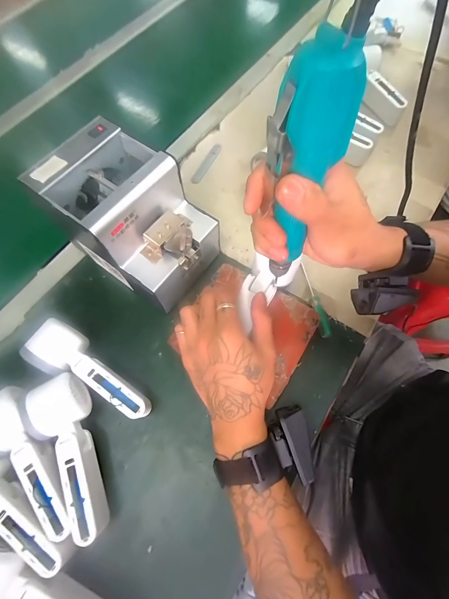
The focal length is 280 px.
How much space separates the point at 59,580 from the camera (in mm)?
264

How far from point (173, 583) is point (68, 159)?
45.9 cm

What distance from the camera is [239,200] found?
47.0 cm

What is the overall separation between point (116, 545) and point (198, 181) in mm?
499

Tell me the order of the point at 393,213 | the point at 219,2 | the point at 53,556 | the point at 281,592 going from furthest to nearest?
the point at 219,2, the point at 393,213, the point at 53,556, the point at 281,592

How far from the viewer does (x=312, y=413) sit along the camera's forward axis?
1.109 feet

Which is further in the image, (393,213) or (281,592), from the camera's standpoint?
(393,213)

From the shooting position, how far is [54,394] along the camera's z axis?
31.5cm

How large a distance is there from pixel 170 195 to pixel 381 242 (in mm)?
249

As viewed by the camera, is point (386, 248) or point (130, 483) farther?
point (130, 483)

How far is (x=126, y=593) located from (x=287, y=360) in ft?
0.92

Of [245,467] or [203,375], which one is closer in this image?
[245,467]

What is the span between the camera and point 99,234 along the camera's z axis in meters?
0.28

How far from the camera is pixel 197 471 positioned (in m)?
0.32

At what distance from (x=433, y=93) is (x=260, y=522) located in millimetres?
748

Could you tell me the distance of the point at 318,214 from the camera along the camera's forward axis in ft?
0.62

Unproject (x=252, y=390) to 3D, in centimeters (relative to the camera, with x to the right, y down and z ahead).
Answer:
(2.7, 8.9, 27.3)

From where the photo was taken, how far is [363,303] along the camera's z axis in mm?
283

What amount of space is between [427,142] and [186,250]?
0.47m

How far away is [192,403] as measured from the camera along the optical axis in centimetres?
35.2

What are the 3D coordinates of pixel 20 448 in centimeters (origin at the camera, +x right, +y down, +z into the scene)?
(-21.5, 15.7, 29.5)

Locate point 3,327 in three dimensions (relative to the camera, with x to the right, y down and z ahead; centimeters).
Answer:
(-30.1, 3.8, 38.2)

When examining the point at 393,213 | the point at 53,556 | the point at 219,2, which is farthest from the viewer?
the point at 219,2
